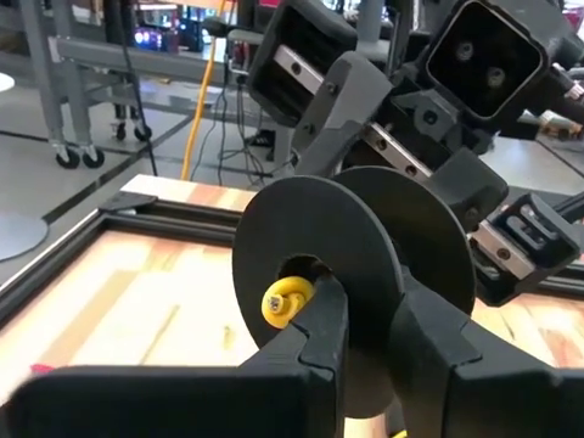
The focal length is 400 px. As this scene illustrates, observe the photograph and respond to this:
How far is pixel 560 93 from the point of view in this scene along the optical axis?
0.540ft

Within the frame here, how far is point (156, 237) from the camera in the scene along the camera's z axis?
56.1 cm

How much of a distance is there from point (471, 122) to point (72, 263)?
0.480 m

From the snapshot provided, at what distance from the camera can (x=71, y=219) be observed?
187.3cm

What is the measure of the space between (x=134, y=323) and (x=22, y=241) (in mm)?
1557

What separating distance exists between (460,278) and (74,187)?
2.332 metres

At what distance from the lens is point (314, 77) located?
0.645ft

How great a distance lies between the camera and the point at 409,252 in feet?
0.385

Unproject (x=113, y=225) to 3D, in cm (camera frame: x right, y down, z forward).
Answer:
(-24.3, 0.9, 56.1)

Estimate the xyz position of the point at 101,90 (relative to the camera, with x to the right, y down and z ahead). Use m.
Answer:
(-1.070, -0.725, 2.320)

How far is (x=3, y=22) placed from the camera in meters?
2.696

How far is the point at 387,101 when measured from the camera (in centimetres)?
19.4

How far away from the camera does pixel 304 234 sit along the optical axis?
0.105 m

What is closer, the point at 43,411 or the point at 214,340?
the point at 43,411

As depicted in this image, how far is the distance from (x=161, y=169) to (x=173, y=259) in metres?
2.015

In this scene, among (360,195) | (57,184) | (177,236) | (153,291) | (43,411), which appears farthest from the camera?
(57,184)

